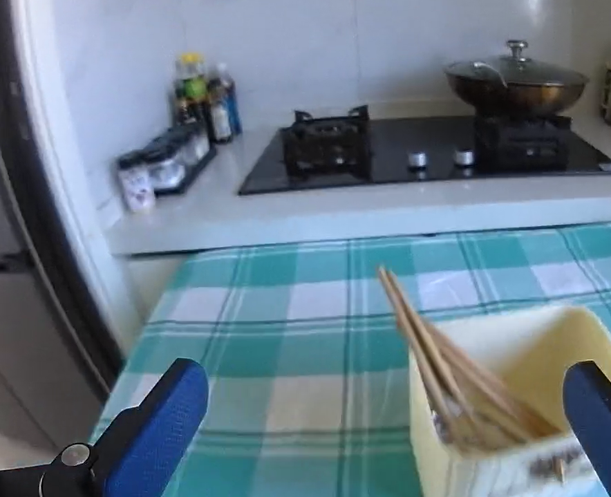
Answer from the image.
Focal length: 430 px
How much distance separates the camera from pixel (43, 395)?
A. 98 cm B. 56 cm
A.
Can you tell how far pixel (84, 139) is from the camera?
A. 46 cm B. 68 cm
B.
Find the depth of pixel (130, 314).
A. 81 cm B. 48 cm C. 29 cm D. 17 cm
A.
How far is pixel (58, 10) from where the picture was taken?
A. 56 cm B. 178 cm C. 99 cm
A.
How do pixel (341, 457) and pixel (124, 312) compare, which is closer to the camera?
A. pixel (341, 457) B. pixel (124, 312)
A.
